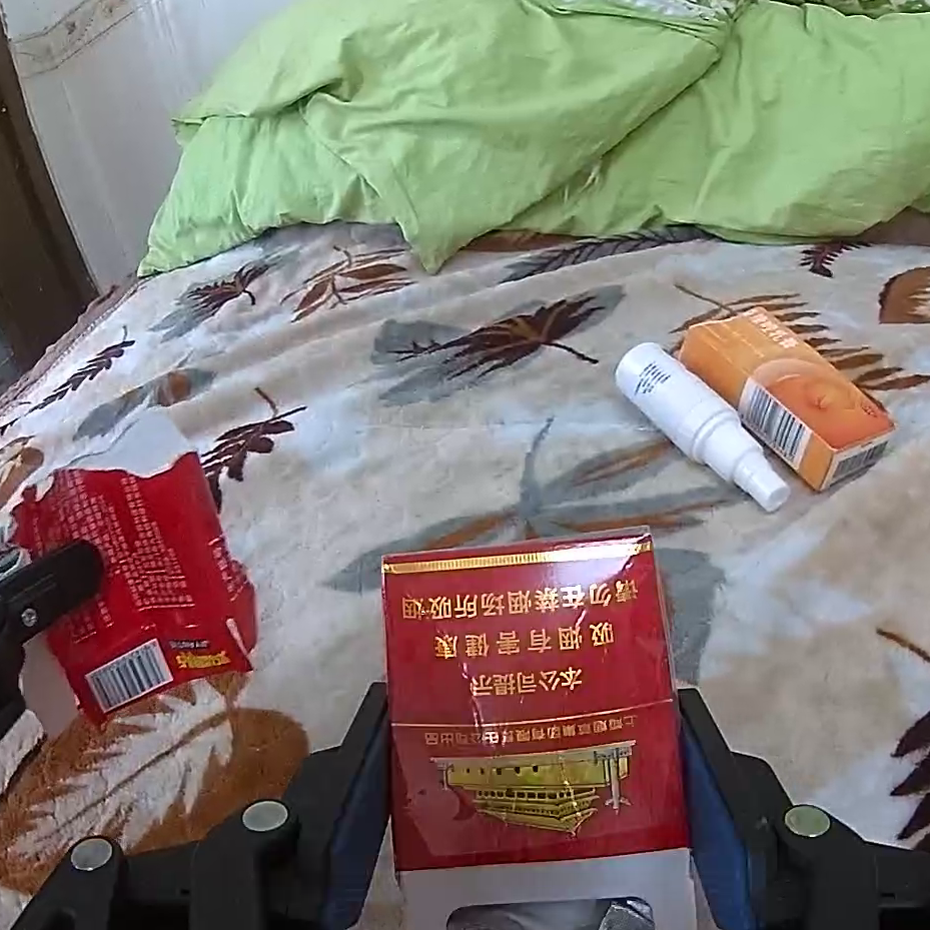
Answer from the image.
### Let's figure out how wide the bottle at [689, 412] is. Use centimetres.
~2.8 cm

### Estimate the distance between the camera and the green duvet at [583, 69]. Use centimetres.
~41.2 cm

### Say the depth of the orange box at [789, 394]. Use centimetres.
~24.6 cm

